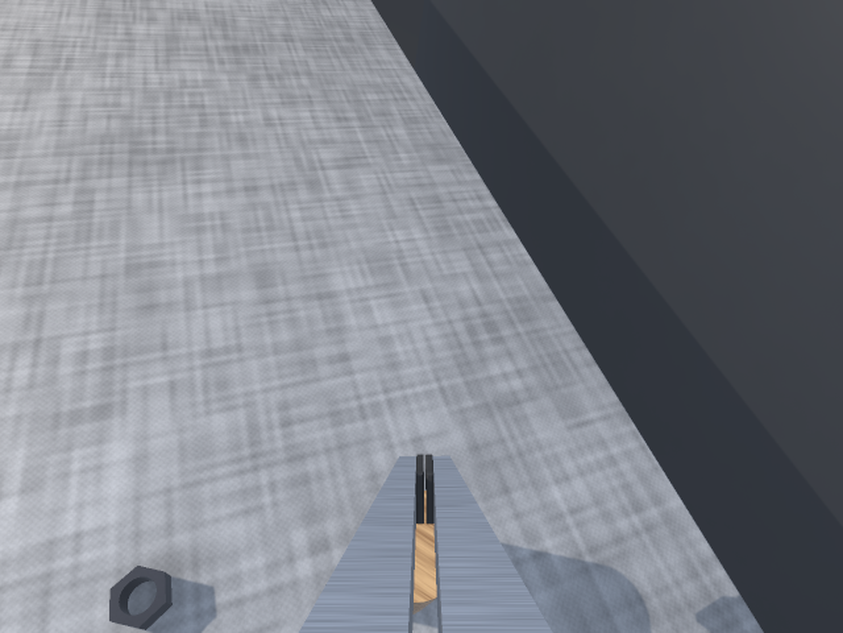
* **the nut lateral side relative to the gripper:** left
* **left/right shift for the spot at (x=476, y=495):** right 0.9 inches
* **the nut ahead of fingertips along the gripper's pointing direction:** 0.7 inches
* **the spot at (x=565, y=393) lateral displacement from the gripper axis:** right 2.8 inches
